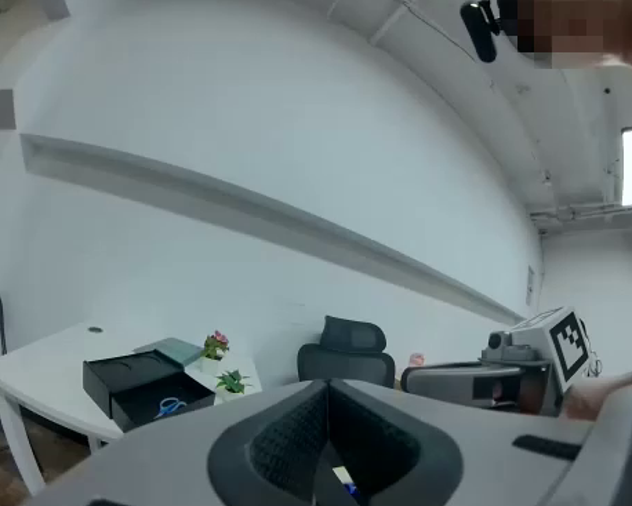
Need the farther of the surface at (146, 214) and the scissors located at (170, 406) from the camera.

the surface at (146, 214)

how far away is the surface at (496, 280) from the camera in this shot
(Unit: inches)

approximately 68.5 in

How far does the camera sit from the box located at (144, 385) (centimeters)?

approximately 35.2 cm

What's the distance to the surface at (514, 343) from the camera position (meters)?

approximately 0.153 m

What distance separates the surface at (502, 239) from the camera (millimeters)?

approximately 1895 mm

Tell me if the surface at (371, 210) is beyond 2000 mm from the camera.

nope

